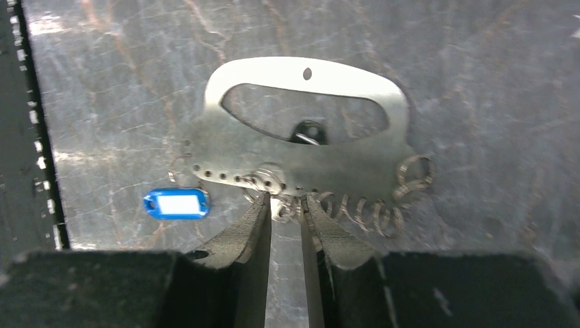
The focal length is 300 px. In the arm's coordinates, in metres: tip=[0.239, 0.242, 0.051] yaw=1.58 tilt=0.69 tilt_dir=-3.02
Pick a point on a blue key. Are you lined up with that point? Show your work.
Blue key: at (172, 204)
Where the gripper would land if lowered straight down: (292, 177)
Error right in the image ≈ -0.084 m
Error up in the image ≈ -0.021 m
Image right, in the arm's axes = (cos(yaw), sin(yaw)) = (cos(1.58), sin(1.58)) = (-0.009, 1.000)
Image up, in the arm's axes = (-sin(yaw), cos(yaw)) = (-1.000, -0.009)
Move = error right · image right + error up · image up = -0.084 · (-0.009, 1.000) + (-0.021) · (-1.000, -0.009) = (0.022, -0.084) m
New position = tip + move = (0.239, 0.242) + (0.022, -0.084) = (0.261, 0.158) m
Distance to move = √(0.022² + (-0.084)²) = 0.087 m
Lined up (within 0.02 m)? 0.087 ≥ 0.02, so no
